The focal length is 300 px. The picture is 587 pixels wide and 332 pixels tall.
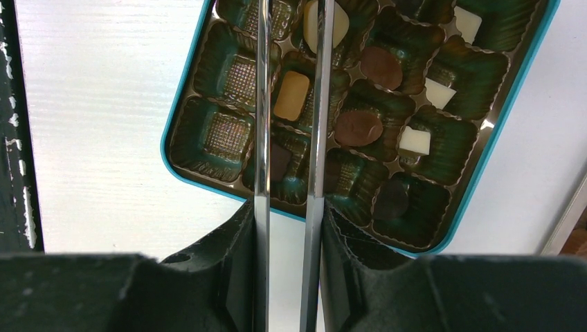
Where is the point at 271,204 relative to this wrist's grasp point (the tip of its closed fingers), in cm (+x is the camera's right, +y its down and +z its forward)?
(-1.0, 0.5, 2.6)

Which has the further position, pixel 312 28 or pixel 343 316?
pixel 312 28

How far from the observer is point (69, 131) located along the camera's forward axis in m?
0.214

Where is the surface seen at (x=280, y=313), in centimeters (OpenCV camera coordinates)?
(-0.9, 12.1, 24.6)

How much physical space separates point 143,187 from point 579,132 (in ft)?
1.127

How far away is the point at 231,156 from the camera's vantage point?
0.219m

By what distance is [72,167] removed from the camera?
21.8cm

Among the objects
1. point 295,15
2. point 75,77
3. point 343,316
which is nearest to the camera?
point 343,316

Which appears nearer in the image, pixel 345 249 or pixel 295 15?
pixel 345 249

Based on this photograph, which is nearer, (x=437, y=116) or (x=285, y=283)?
(x=437, y=116)

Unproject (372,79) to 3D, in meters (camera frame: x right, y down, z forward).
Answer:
(0.054, -0.058, 0.199)

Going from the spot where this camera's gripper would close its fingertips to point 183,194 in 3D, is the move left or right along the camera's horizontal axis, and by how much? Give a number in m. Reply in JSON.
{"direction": "left", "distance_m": 0.081}

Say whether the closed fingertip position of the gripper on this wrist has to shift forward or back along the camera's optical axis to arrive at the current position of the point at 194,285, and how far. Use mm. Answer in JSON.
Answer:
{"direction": "back", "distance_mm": 103}

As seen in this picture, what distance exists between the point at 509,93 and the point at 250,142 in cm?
16.6

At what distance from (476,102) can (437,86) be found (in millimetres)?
26

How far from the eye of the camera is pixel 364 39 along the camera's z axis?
178 mm

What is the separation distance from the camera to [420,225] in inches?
7.73

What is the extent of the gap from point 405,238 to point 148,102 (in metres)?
0.200

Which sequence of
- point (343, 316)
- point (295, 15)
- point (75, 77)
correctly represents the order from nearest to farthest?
point (343, 316)
point (295, 15)
point (75, 77)

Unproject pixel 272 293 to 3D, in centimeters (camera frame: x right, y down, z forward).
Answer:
(-1.6, 10.3, 24.2)

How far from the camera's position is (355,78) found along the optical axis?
196mm

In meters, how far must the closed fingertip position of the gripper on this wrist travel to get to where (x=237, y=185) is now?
0.039

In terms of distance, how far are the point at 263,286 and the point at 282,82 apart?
0.130 m

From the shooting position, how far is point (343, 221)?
0.105 metres

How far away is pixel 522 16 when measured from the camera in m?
0.176

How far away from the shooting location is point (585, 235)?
24.2 cm
